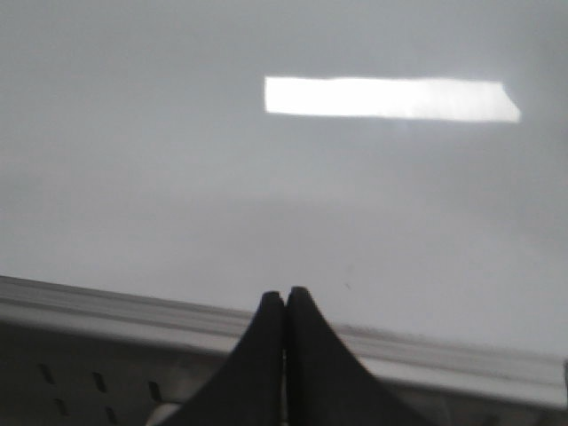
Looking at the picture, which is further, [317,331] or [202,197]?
[202,197]

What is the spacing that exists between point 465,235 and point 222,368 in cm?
17.5

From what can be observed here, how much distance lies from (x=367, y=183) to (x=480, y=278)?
72 mm

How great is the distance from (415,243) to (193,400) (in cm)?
17.3

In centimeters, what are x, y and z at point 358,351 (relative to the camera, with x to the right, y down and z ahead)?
(3.5, 7.3, 21.7)

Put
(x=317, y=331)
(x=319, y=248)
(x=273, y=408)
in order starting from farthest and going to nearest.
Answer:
(x=319, y=248) → (x=317, y=331) → (x=273, y=408)

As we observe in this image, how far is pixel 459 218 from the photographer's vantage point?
22.1cm

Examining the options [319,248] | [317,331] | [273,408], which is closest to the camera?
[273,408]

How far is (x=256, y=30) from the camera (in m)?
0.228

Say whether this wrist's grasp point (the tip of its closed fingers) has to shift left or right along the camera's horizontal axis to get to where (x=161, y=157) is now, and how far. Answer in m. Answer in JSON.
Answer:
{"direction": "left", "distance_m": 0.069}

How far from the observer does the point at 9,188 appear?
0.236 m

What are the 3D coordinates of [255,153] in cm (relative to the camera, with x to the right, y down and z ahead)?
(-1.7, -2.7, 23.3)

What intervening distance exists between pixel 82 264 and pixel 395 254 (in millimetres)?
162

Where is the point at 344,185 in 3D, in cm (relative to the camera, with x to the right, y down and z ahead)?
(3.0, -1.0, 22.8)

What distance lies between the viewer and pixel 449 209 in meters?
0.223

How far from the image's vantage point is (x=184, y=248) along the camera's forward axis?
228 millimetres

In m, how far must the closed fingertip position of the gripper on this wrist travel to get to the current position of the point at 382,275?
0.114

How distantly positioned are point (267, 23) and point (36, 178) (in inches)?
5.84

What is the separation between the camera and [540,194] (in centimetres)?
22.0

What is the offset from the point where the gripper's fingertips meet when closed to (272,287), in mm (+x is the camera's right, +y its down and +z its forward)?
(-8, 11, 104)

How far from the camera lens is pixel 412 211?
0.224 meters

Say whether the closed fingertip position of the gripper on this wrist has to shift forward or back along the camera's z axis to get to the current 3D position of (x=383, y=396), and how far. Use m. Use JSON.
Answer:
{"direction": "back", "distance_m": 0.049}

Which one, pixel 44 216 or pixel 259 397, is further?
pixel 44 216

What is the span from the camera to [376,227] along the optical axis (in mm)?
223

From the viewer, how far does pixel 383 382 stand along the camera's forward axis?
0.218m

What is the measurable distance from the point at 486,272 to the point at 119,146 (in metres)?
0.201
